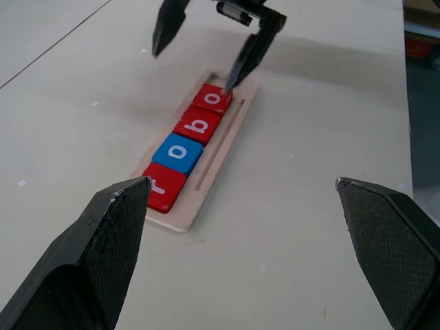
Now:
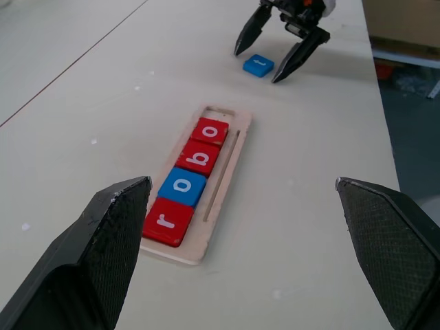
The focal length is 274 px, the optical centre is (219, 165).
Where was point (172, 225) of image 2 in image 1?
[163, 191]
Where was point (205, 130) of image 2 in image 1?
[208, 97]
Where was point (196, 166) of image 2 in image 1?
[194, 133]
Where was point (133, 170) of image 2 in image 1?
[131, 135]
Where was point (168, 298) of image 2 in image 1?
[153, 262]
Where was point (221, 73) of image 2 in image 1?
[232, 39]
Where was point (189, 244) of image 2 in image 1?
[178, 211]
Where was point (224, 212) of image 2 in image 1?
[218, 182]
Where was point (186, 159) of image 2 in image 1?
[184, 126]
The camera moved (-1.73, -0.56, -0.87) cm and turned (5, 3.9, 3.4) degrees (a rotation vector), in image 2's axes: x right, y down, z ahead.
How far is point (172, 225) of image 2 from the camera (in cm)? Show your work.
Same point in image 1: (163, 191)
Lens distortion: small
With the camera's turn undone = (163, 191) rotated by (-5, -3.9, -3.4) degrees = (145, 220)
Disparity in x = 145 - 172 = -27 px
Pixels from centre = 145 - 219 = -74 px
Depth = (focal length · move right - pixels from centre · move ahead) / disparity = (274 · (-1.73) - (-74) · (-0.87)) / (-27) = (-474.02 - 64.38) / (-27) = -538.4 / (-27) = 19.9 cm
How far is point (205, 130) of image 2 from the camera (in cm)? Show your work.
Same point in image 1: (208, 97)
Lens distortion: small
With the camera's turn undone = (208, 97) rotated by (-5, -3.9, -3.4) degrees = (186, 123)
Disparity in x = 186 - 205 = -19 px
Pixels from centre = 186 - 219 = -33 px
Depth = (focal length · move right - pixels from centre · move ahead) / disparity = (274 · (-1.73) - (-33) · (-0.87)) / (-19) = (-474.02 - 28.71) / (-19) = -502.73 / (-19) = 26.5 cm
